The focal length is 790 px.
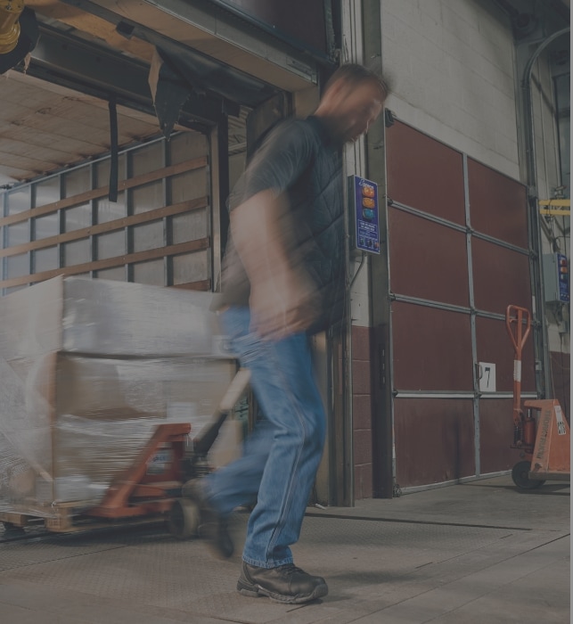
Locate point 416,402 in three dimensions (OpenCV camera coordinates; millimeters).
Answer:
(1133, 788, 6902)

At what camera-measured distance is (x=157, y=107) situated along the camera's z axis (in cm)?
566

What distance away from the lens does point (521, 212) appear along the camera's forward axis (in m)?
9.10

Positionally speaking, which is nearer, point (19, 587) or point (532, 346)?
point (19, 587)

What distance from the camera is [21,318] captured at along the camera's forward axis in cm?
460

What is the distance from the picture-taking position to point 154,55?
5.41 meters

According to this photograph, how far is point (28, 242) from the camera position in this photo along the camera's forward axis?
366 inches

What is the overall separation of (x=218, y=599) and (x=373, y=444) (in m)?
3.61

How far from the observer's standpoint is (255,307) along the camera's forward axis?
293 cm

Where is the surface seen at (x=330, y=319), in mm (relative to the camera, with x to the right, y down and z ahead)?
(168, 29, 3043)

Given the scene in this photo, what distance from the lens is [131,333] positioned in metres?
4.62

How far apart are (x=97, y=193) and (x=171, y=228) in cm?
145

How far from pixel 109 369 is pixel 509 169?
6189 mm

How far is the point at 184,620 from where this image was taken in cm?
270

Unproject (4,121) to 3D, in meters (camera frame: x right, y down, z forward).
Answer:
(-2.90, -1.95, 8.12)

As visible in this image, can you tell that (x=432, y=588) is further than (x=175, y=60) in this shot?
No

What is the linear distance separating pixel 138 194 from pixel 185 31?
9.94 ft

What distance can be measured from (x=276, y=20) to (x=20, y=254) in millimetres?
5085

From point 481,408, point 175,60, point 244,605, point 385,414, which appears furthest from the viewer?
point 481,408

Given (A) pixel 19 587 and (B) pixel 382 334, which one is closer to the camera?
(A) pixel 19 587

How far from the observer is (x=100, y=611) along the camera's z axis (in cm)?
285

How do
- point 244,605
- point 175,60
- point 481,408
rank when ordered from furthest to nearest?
point 481,408, point 175,60, point 244,605

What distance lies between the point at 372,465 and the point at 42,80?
416 cm
